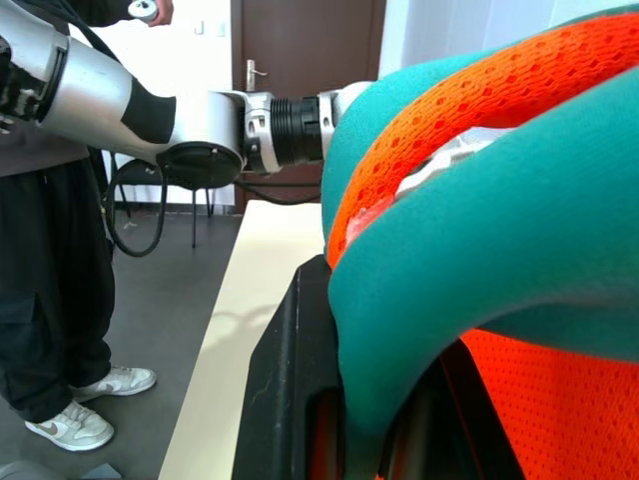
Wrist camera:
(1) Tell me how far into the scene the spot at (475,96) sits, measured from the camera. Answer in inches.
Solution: Around 2.4 inches.
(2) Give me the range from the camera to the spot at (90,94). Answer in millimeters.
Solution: Its depth is about 259 millimeters.
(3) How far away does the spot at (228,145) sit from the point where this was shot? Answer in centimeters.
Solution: 29.8 centimeters or so.
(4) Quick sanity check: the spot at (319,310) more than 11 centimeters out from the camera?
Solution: nope
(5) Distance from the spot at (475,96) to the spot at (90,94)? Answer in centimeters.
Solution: I'd say 27.4 centimeters.
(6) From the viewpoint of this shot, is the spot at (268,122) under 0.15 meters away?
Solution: nope
